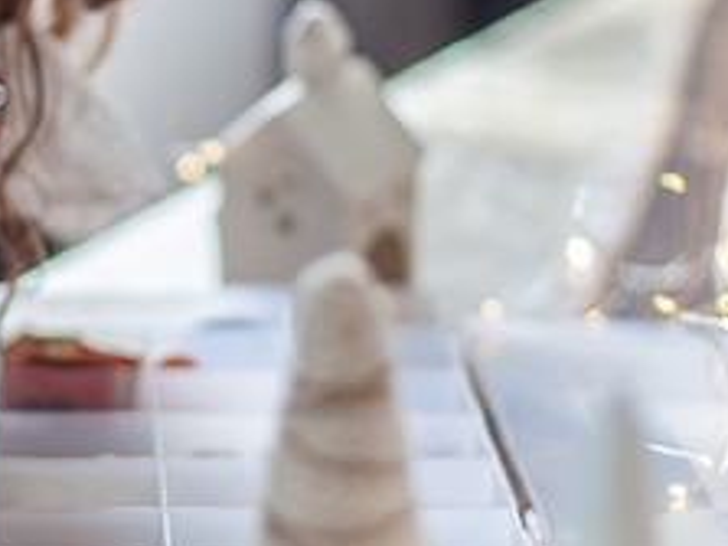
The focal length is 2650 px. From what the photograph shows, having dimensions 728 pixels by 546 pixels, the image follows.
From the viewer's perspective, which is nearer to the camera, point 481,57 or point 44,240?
point 44,240

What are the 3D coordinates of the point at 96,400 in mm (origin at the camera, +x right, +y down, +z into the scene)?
(-130, 62, 1288)

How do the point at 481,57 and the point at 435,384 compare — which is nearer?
the point at 435,384

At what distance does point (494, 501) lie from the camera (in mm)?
1177

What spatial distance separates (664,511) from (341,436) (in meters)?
0.51

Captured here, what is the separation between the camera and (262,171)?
5.04 feet

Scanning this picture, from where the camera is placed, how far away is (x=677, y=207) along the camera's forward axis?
1.69 metres

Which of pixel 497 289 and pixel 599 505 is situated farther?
pixel 497 289

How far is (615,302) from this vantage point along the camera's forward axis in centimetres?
153

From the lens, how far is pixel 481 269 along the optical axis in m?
1.63

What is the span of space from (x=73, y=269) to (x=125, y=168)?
8 cm

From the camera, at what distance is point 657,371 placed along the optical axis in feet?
4.59

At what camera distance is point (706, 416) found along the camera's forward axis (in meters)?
1.34

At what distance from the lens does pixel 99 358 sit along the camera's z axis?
1.30 metres

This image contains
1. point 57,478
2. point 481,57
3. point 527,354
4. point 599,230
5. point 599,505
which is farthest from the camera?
point 481,57

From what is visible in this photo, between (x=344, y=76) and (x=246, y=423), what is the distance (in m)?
0.33

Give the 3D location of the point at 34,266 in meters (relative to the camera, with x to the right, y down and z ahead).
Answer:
(-0.19, 0.00, 1.54)

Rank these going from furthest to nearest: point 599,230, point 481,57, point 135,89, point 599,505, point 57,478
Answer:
point 135,89
point 481,57
point 599,230
point 57,478
point 599,505

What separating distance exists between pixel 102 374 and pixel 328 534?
567 mm

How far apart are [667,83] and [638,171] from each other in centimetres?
20

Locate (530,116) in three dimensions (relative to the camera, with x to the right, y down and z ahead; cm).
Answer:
(12, -11, 196)

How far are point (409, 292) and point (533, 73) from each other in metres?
0.57

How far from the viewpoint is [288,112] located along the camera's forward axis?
153cm
